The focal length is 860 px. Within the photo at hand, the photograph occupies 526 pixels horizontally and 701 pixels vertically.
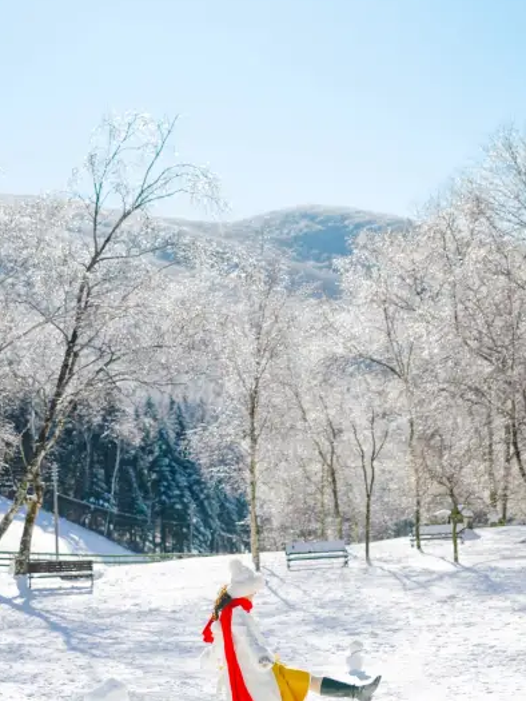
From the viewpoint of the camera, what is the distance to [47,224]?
19.4 m

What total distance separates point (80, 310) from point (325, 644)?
29.4ft

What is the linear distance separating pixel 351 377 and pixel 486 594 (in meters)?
16.4

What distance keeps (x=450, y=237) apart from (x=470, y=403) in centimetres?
735

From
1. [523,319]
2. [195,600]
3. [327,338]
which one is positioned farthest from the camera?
[327,338]

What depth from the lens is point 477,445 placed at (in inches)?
1204

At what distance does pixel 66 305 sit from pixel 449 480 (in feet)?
43.6

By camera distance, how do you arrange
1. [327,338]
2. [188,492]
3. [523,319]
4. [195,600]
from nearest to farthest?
[195,600], [523,319], [327,338], [188,492]

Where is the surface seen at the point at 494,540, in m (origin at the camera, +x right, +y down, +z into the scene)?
(6.84, 5.59, 25.46)

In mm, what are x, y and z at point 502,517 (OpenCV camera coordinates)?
(8604, 5987, 30937)

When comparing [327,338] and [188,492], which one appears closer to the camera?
[327,338]

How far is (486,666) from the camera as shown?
1196 cm

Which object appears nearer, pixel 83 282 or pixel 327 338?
pixel 83 282

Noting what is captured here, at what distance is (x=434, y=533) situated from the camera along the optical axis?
998 inches

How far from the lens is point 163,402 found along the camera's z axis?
244ft

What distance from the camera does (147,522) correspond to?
65377 mm

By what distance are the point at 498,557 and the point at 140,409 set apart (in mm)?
33956

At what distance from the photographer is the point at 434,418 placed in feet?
92.0

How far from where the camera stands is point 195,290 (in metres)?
20.0

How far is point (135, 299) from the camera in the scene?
19.3 m

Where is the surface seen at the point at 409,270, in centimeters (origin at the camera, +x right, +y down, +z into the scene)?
(514, -282, 3017)

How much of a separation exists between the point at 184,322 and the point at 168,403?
53671 mm

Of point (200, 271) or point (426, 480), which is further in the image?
point (426, 480)
